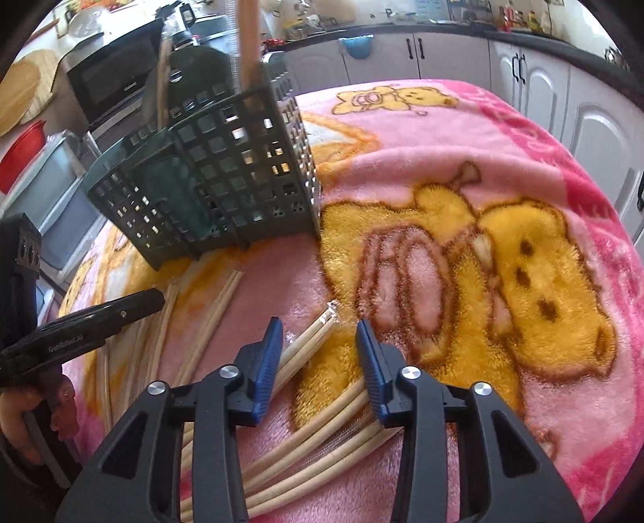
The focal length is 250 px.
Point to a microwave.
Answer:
[112,77]

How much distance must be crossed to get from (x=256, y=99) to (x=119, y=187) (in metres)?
0.125

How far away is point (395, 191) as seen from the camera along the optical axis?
18.0 centimetres

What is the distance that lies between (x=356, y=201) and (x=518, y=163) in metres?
0.154

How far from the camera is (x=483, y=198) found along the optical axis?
0.153 metres

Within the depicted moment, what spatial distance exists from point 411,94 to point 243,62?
1.222 feet

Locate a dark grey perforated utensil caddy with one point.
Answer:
(225, 181)

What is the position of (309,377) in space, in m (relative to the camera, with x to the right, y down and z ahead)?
(-0.005, 0.056, 0.113)

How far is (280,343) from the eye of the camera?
109 millimetres

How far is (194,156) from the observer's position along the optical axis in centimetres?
12.0

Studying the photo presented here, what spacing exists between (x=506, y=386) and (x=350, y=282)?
0.105 metres

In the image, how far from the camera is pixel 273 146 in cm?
12.0

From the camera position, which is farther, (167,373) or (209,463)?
(167,373)

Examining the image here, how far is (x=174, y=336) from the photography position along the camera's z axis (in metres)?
0.150

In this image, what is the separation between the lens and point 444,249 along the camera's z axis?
137mm

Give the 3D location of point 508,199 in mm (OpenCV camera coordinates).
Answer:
(145, -51, 145)

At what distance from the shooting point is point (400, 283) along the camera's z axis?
13.2 cm

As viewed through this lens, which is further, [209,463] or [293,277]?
[293,277]

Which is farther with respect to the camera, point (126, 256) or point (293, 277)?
point (126, 256)
